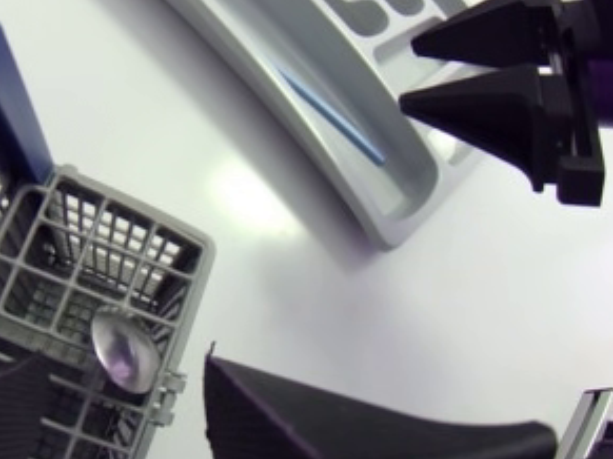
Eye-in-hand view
Need depth of point (489, 161) from the camera.
A. 941 mm B. 431 mm
B
I want the one farther from the camera, point (420, 401) or point (426, 36).
A. point (420, 401) B. point (426, 36)
A
Of the two, point (243, 158) and point (3, 255), which is closest to the camera?
A. point (3, 255) B. point (243, 158)
A
What's the 3D distance point (243, 158) to point (3, 255)?
A. 119 mm B. 39 mm C. 68 mm D. 207 mm
D
